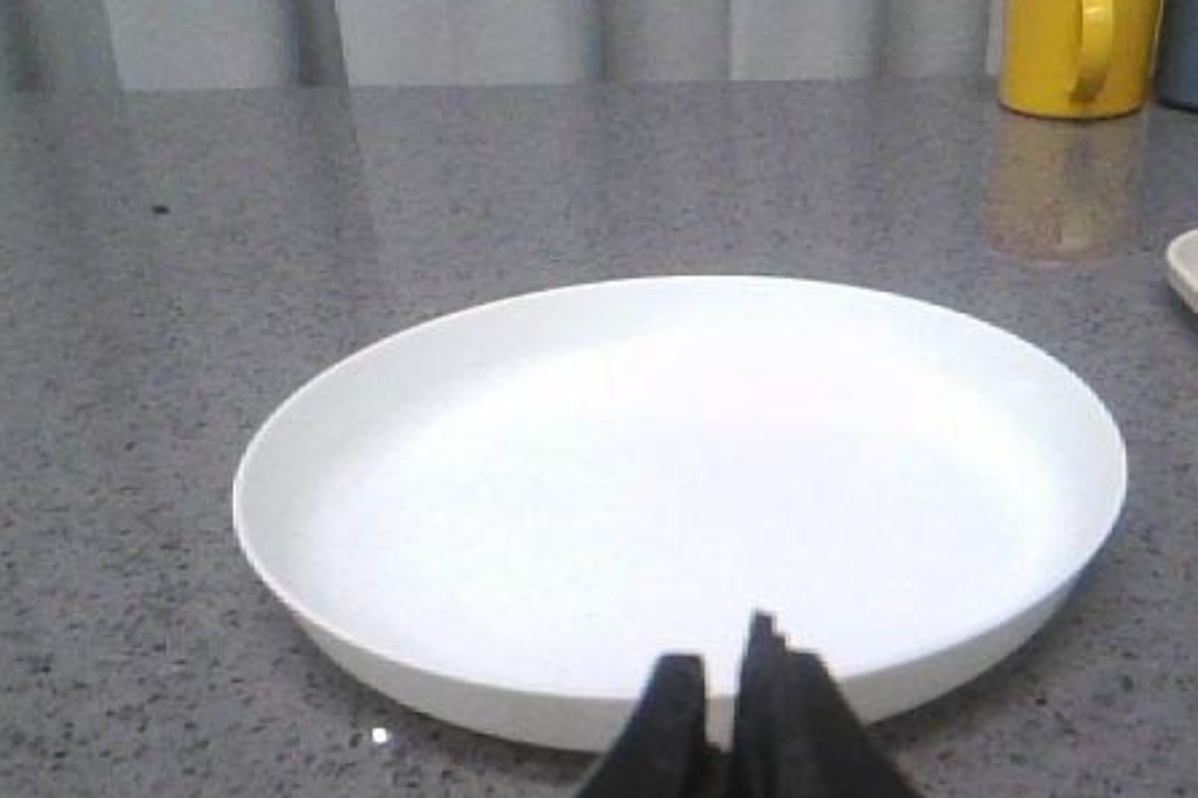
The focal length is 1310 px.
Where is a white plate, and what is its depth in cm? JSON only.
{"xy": [537, 494], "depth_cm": 30.0}
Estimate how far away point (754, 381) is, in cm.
35.0
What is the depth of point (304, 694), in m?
0.237
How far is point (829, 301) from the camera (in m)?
0.360
